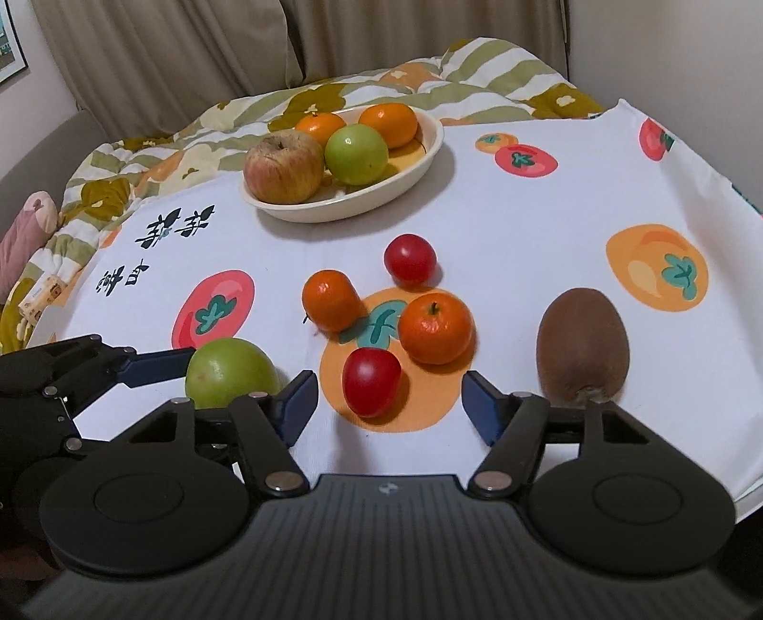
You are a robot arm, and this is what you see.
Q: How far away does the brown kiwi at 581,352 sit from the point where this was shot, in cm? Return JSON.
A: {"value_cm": 14.0}
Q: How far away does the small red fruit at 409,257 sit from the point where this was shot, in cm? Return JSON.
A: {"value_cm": 21.5}
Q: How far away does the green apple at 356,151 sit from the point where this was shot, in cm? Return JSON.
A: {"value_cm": 27.3}
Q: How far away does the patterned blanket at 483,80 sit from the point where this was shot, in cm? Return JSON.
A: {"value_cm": 88.3}
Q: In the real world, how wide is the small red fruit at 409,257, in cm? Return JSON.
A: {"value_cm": 3.2}
